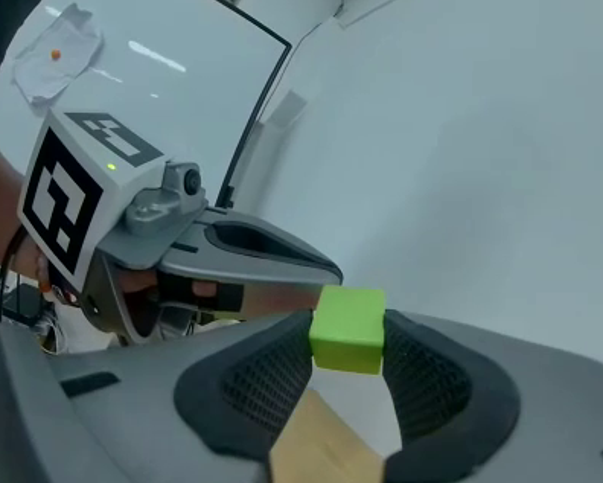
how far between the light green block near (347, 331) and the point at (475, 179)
Measured in 3D, the distance from the light green block near (347, 331) to the point at (475, 179) is 386 mm.
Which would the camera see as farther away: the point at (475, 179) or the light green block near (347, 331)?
Between the point at (475, 179) and the light green block near (347, 331), the one lying at greater depth is the point at (475, 179).
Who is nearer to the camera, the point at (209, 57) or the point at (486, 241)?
Checking the point at (209, 57) against the point at (486, 241), the one with less depth is the point at (486, 241).
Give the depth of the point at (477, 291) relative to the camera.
The scene depth at the point at (477, 291) is 304 mm.
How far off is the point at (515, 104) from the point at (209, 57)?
Between the point at (209, 57) and the point at (515, 104), the distance is 842 mm.
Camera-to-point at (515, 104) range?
In this image, the depth of the point at (515, 104) is roughly 259 mm.
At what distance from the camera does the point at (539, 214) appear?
From the viewpoint of this photo, the point at (539, 214) is 233 mm away.
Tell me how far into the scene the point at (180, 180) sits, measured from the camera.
Looking through the camera, the point at (180, 180) is about 146 mm away.
